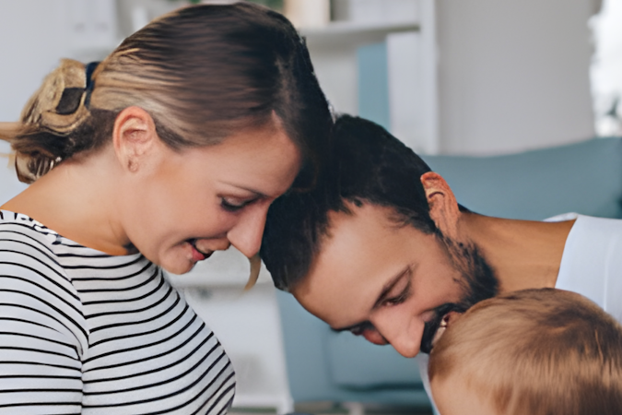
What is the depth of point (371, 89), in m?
3.229
